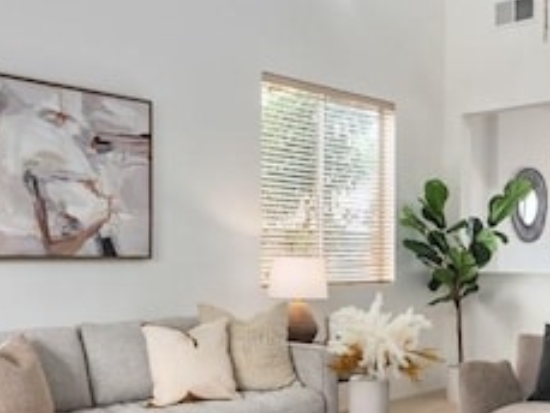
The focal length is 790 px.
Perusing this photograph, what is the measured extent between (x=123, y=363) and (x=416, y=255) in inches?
118

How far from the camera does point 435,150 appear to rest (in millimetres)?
6652

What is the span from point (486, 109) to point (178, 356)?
369cm

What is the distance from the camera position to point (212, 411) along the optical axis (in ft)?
12.2

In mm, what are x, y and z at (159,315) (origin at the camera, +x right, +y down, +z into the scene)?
(-666, 646, 4689)

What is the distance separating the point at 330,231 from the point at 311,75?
114 centimetres

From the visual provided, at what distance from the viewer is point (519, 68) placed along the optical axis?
20.5 ft

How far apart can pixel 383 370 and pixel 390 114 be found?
3657mm

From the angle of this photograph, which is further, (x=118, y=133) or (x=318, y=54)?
(x=318, y=54)

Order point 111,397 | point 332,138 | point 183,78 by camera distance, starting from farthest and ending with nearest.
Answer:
point 332,138
point 183,78
point 111,397

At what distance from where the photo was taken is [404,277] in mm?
6303

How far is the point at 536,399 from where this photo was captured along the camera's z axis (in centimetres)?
393

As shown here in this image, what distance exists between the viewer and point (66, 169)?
4259 mm

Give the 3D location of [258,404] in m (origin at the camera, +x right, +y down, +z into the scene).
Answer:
(-0.08, 0.99, 3.91)

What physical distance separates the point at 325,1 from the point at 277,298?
2166 mm

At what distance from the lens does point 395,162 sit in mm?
6281

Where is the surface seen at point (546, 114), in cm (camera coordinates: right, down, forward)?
(268, -91, 768)

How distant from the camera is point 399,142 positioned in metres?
6.32

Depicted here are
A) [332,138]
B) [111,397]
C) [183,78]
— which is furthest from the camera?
[332,138]

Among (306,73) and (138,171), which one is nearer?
(138,171)

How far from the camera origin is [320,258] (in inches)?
214

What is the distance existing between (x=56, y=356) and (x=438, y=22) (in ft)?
14.4

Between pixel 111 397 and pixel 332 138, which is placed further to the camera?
pixel 332 138
